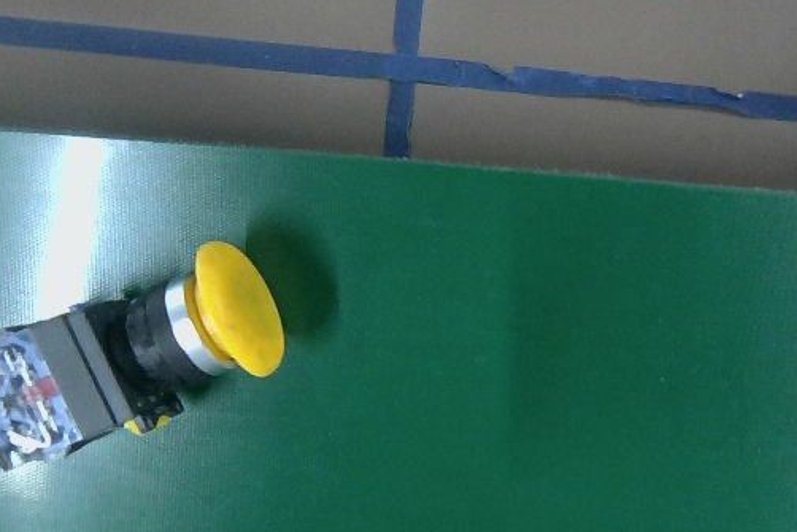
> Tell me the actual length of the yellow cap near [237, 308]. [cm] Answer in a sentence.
The overall length of the yellow cap near [237, 308] works out to 3.9 cm.
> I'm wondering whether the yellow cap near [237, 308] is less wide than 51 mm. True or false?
True
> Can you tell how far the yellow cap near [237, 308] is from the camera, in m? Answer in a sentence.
From the viewpoint of this photo, the yellow cap near [237, 308] is 0.199 m away.
